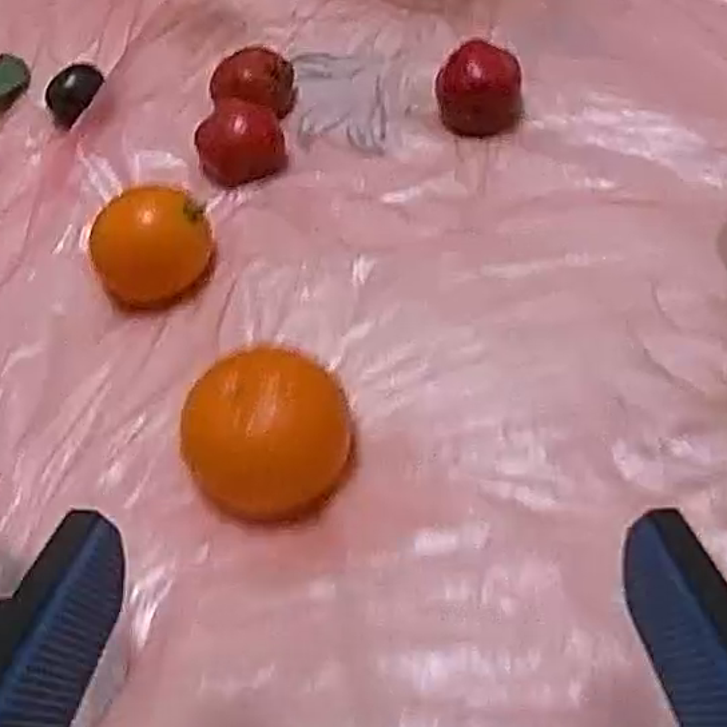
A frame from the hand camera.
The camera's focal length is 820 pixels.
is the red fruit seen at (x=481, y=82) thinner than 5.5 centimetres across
yes
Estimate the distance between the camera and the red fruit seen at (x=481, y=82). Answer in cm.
It's roughly 29.8 centimetres from the lens.
